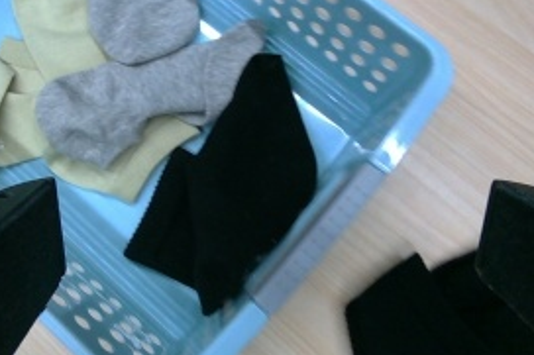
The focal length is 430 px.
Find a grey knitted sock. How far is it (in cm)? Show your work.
Pixel: (97, 104)
Opposite edges: (46, 132), (237, 75)
Span in the image = √((237 - 46)² + (132 - 75)²) = 199 px
Real span ≈ 11.9 cm
Depth = focal length × real span / span in the image = 430 × 11.9 / 199 = 25.7 cm
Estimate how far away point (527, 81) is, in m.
0.277
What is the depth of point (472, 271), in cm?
25.0
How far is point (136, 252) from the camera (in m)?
0.255
